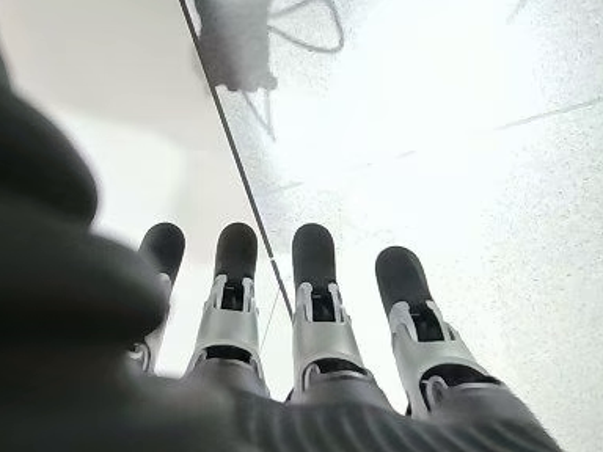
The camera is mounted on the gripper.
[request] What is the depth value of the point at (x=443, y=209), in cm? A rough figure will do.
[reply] 62 cm
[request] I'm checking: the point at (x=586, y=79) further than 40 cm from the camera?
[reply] Yep
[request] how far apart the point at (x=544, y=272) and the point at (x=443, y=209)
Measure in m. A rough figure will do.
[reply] 0.14 m
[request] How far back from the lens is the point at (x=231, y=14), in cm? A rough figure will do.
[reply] 56 cm
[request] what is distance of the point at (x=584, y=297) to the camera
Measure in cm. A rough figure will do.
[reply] 63 cm
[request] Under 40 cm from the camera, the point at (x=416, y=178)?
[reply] Nope
